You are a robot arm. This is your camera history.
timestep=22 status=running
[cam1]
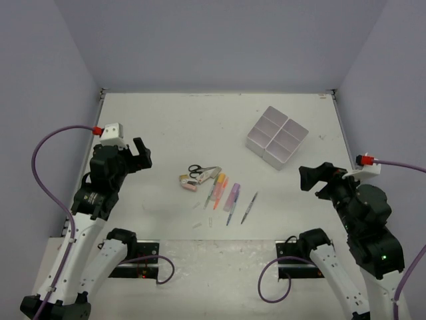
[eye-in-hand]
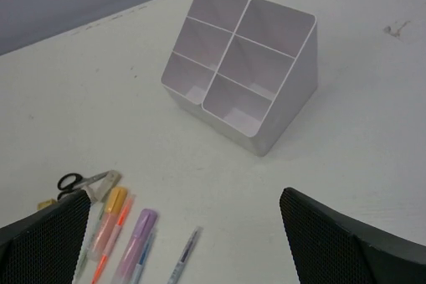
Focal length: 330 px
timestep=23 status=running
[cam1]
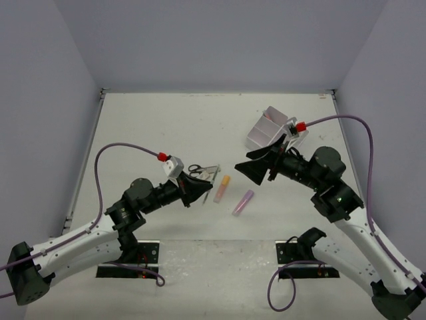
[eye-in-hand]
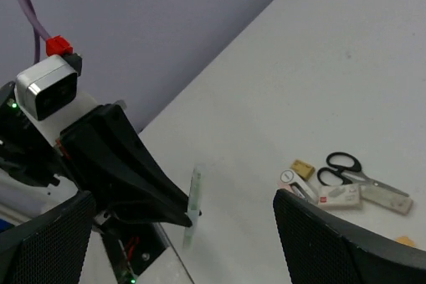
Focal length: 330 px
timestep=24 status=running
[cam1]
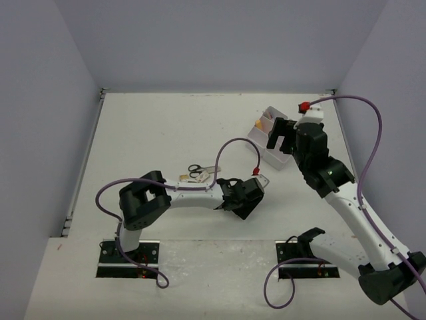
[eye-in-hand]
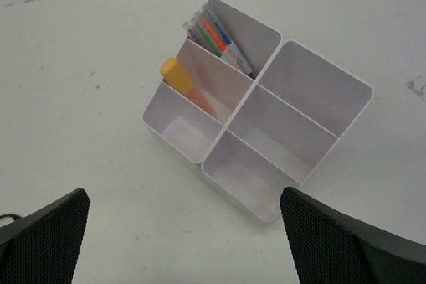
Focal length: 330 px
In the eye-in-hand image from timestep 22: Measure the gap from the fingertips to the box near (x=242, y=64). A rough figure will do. 36 cm
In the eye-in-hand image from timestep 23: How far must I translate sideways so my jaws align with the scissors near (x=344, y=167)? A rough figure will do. 22 cm right
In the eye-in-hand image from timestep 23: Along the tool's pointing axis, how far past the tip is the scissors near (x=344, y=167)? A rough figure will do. 20 cm
